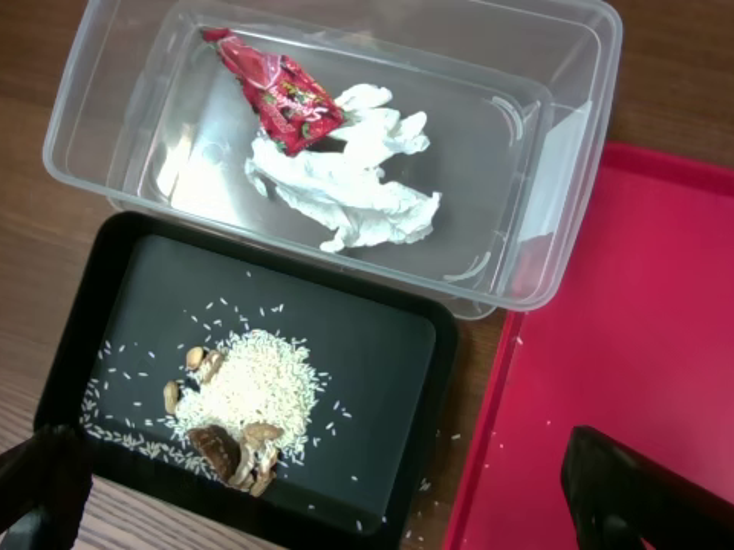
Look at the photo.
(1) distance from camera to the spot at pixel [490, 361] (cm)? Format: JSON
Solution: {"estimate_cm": 37.2}
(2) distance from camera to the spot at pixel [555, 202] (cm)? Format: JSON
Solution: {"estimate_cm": 30.0}
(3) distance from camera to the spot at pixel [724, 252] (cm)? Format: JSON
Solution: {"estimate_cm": 37.7}
